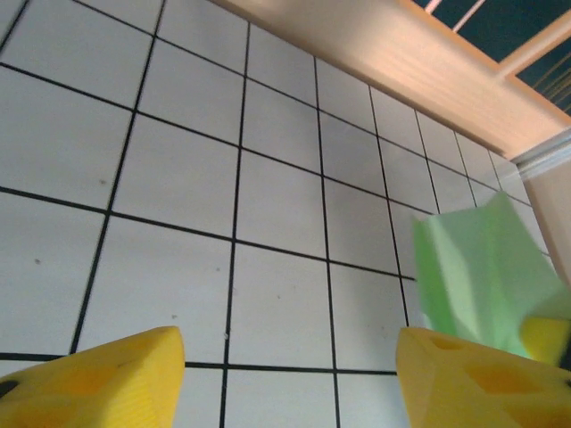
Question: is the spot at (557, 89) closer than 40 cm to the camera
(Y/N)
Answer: N

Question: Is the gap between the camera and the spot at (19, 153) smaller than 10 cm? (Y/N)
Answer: N

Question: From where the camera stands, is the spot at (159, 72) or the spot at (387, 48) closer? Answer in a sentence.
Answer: Weighing the spot at (159, 72) against the spot at (387, 48) for camera distance, the nearer is the spot at (159, 72).

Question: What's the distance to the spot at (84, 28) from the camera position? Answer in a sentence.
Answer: Looking through the camera, the spot at (84, 28) is about 31.1 cm away.

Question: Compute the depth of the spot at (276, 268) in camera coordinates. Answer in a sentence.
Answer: From the lens, the spot at (276, 268) is about 31.2 cm away.

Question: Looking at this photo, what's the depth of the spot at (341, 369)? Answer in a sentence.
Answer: Along the camera's viewing axis, the spot at (341, 369) is 30.4 cm out.

